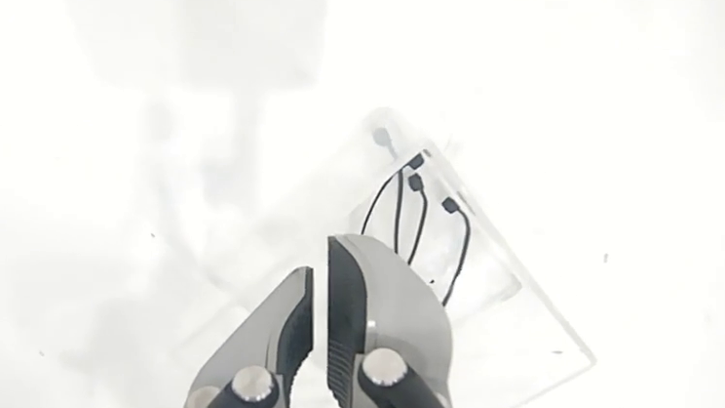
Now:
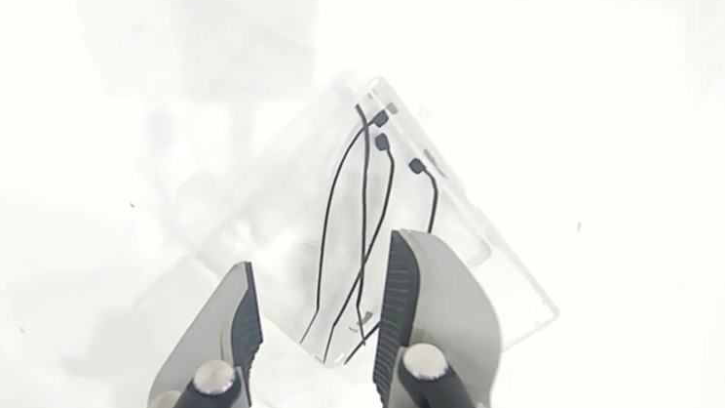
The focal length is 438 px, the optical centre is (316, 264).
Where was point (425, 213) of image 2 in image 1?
[456, 249]
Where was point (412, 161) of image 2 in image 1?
[445, 200]
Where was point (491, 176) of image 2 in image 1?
[522, 212]
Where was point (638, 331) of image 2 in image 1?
[665, 363]
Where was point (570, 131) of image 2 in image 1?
[607, 168]
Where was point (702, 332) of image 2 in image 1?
out of view
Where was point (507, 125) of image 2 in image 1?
[541, 162]
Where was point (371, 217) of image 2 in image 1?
[398, 251]
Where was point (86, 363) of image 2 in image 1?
[106, 388]
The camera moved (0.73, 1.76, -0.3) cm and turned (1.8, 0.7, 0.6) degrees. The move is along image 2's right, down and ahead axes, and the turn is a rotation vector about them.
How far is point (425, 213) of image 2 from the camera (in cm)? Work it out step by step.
Same point in image 1: (456, 249)
Lens distortion: small
With the camera's turn undone = (456, 249) rotated by (-1.8, -0.7, -0.6) degrees = (450, 261)
Parallax in y = 261 - 213 = 48 px
Pixels from centre = 261 - 264 = -3 px
Depth = (focal length × move down - pixels from centre × move ahead) / parallax = (438 × 1.76 - (-3) × (-0.3)) / 48 = (770.88 - 0.9) / 48 = 769.98 / 48 = 16.0 cm
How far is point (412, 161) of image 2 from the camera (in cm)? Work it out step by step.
Same point in image 1: (445, 200)
Lens distortion: small
With the camera's turn undone = (445, 200) rotated by (-1.8, -0.7, -0.6) degrees = (438, 213)
Parallax in y = 213 - 161 = 52 px
Pixels from centre = 213 - 264 = -51 px
Depth = (focal length × move down - pixels from centre × move ahead) / parallax = (438 × 1.76 - (-51) × (-0.3)) / 52 = (770.88 - 15.3) / 52 = 755.58 / 52 = 14.5 cm
